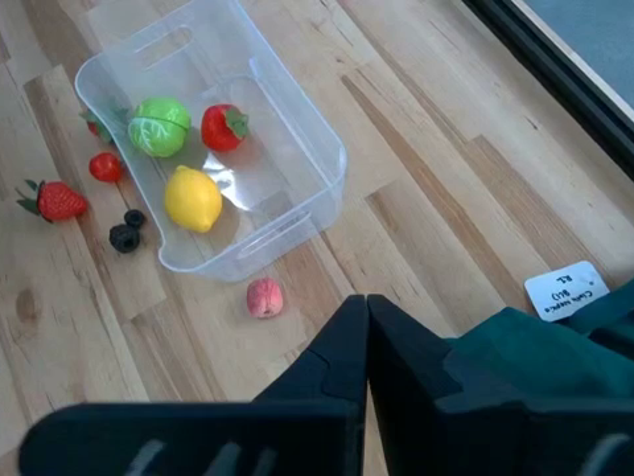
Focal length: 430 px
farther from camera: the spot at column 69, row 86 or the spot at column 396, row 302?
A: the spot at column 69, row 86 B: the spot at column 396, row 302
A
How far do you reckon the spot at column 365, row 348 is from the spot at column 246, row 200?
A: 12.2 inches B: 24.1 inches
A
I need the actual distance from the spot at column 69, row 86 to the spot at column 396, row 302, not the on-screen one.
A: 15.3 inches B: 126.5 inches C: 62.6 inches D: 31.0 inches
A
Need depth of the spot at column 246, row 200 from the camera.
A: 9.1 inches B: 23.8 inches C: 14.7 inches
C
